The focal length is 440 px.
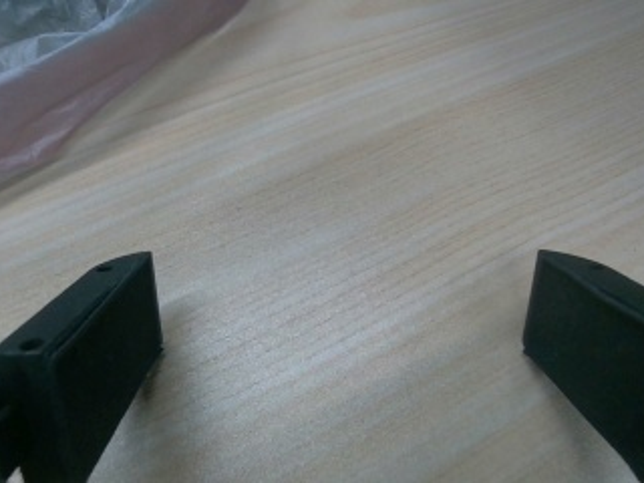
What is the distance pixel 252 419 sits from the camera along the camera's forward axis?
95mm

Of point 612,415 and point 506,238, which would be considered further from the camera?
point 506,238

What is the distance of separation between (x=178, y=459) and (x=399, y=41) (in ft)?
0.478

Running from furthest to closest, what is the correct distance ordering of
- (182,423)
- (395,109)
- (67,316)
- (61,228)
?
(395,109)
(61,228)
(182,423)
(67,316)

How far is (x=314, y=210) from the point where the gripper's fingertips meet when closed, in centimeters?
1.9

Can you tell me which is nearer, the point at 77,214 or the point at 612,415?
the point at 612,415

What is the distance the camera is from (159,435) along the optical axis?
92 millimetres

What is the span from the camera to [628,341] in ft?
0.215

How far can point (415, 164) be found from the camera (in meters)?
0.130

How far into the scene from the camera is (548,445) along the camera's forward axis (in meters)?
0.095

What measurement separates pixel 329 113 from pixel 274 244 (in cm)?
4.9

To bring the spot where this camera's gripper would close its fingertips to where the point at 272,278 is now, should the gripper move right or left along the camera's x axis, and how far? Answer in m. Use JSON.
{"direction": "left", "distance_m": 0.018}

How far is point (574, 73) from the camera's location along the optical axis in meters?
0.151

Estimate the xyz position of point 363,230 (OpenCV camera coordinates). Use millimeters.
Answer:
(11, -3, 118)

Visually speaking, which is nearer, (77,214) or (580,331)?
(580,331)

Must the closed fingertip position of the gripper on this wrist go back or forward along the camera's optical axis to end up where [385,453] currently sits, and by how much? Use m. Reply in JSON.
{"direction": "back", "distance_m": 0.021}

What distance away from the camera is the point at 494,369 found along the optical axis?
102 millimetres

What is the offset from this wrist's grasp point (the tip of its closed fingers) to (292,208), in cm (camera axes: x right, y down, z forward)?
(-1.4, -1.7, 0.7)

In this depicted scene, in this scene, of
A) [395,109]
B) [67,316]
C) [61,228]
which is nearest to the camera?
[67,316]

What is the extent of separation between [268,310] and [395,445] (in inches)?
1.63

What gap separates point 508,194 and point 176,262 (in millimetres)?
94

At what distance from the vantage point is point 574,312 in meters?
0.076

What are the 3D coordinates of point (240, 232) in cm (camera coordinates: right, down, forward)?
(-2.2, -0.2, 11.7)

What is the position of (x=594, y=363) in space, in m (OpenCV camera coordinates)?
(0.045, 0.020, 0.073)

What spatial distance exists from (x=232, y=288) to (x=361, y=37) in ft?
0.340

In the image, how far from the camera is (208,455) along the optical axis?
3.58 inches

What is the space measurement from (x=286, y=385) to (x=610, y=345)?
2.47 inches
